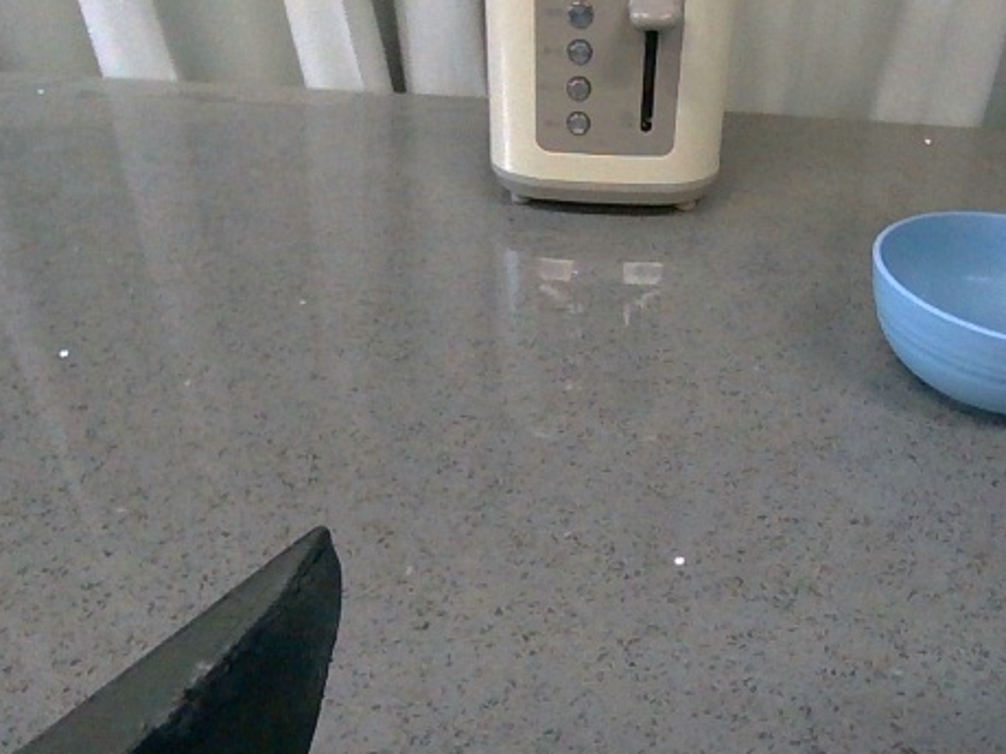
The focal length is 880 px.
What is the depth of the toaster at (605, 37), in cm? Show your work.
Actual size ~ 14.8 cm
Opposite edges: (486, 33), (728, 43)
Apparent size = sqrt((728 - 486)**2 + (43 - 33)**2) = 242 px
Depth = focal length * actual size / apparent size = 880 * 14.8 / 242 = 53.8 cm
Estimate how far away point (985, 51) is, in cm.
74.3
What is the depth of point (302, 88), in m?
0.81
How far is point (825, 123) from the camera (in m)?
0.79
